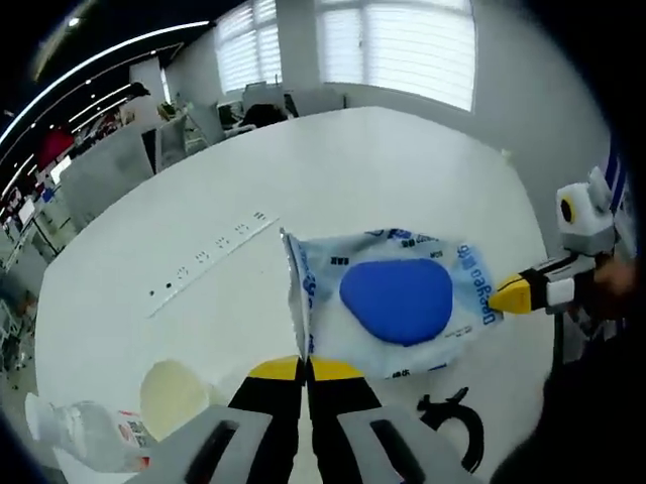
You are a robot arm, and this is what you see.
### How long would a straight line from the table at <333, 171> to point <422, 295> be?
395 mm

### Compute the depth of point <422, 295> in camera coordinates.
158 mm

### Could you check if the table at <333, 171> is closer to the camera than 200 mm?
No

